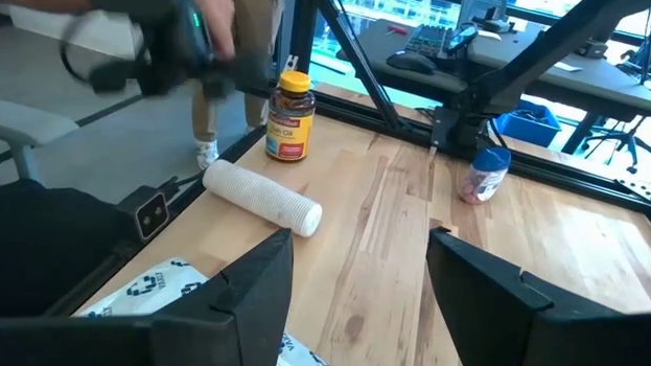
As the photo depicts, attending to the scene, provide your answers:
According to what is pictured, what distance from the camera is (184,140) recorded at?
6.687 feet

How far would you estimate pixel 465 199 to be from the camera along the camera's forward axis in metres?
0.557

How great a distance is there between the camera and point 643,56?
2648 millimetres

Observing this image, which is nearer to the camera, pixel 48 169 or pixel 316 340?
pixel 316 340

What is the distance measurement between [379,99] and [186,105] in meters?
2.054

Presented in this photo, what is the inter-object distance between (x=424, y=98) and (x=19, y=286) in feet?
2.819

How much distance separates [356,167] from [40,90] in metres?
2.573

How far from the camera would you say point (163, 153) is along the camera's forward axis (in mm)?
1902

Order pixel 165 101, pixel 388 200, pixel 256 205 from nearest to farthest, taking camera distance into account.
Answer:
pixel 256 205 < pixel 388 200 < pixel 165 101

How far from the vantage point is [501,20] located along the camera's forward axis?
3.852 feet

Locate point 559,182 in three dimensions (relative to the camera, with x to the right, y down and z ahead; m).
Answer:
(0.459, -0.001, 0.646)

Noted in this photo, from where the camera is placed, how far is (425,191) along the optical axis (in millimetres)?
565

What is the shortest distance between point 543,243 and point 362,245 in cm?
29.5

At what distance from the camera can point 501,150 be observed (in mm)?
532

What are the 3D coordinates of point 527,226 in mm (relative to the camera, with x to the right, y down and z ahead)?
(326, 70, 534)

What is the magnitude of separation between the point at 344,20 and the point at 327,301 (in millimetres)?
510

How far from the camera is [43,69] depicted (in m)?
2.455

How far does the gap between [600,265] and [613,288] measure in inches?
1.62

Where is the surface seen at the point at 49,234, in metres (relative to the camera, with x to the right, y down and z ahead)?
(-0.324, 0.061, 0.399)

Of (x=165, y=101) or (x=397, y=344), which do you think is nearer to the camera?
(x=397, y=344)

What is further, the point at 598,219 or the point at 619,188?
the point at 619,188

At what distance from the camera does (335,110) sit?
721 millimetres

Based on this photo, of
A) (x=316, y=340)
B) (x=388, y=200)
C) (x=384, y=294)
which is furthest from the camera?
(x=388, y=200)
